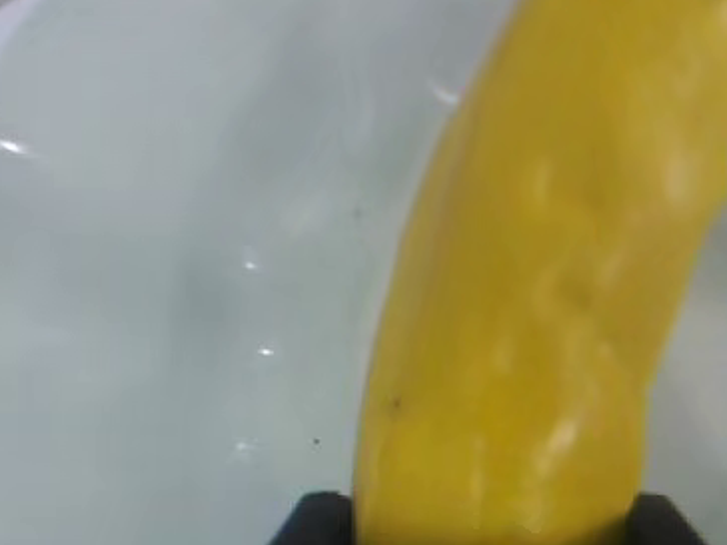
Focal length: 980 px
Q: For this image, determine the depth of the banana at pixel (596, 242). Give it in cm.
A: 10
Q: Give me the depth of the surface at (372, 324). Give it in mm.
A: 210
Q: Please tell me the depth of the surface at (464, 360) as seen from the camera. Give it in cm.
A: 10
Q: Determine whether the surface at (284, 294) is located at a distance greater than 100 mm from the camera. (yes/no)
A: Yes.
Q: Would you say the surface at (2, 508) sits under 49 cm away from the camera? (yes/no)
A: Yes.
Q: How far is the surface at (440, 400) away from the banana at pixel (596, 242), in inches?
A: 1
